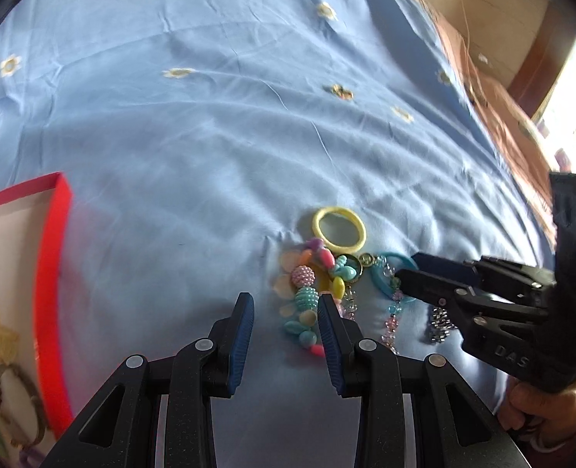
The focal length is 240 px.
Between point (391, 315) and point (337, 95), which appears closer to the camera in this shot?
point (391, 315)

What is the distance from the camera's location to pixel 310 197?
0.177 meters

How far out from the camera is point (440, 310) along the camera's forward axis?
0.465 ft

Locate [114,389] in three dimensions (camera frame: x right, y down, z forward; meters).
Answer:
(-0.055, 0.049, 0.048)

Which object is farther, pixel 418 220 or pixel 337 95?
pixel 337 95

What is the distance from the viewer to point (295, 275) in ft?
0.456

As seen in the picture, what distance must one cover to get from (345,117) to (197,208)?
0.622 ft

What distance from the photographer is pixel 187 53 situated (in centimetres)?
25.3

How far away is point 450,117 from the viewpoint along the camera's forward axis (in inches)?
16.10

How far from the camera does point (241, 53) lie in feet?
0.921

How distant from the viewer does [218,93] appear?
8.71 inches

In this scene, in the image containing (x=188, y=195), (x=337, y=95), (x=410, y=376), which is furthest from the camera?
(x=337, y=95)

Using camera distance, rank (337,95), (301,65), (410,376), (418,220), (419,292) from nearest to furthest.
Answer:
(410,376), (419,292), (418,220), (337,95), (301,65)

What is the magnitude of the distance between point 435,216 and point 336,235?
11.6 centimetres

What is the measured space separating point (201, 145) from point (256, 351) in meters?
0.162

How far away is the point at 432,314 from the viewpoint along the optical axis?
14.1cm

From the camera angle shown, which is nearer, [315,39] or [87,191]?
[87,191]

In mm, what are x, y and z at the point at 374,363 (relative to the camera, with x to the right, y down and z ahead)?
(29, 43, 66)

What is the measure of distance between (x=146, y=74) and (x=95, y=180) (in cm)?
19.3

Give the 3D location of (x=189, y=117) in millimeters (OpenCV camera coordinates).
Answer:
(-89, -107, 185)

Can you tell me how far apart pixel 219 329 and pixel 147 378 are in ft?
0.124

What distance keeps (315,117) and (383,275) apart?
0.564 feet

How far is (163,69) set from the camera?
23.8 cm
